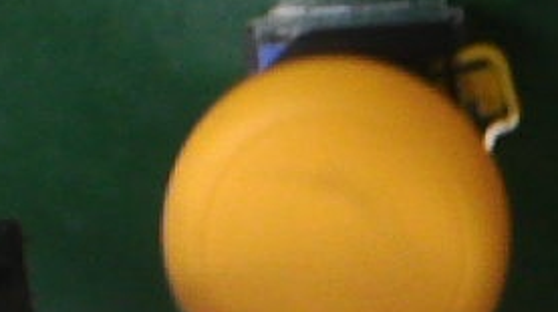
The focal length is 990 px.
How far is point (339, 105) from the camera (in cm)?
11.0
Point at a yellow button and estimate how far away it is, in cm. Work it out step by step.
Location: (337, 208)
Edges: (164, 233), (508, 233)
Apparent size = 508 - 164 = 344 px
Physical size ≈ 3.9 cm
Depth = focal length · physical size / apparent size = 990 · 3.9 / 344 = 11.2 cm
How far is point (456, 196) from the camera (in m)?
0.108
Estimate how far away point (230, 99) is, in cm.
11.4
